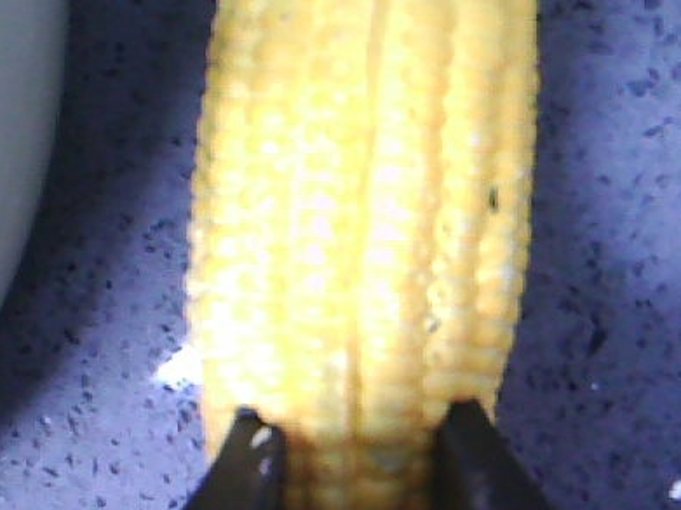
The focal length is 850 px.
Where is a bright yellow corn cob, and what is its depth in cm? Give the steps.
Pixel: (361, 181)
Edge pixels: (190, 239), (524, 255)
Span in the image = √((524 − 190)² + (255 − 239)²) = 334 px
Actual span ≈ 4.4 cm
Depth = focal length × actual span / span in the image = 850 × 4.4 / 334 = 11.2 cm
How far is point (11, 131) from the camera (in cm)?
12.3
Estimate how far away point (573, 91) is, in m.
0.144
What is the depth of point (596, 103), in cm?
14.4
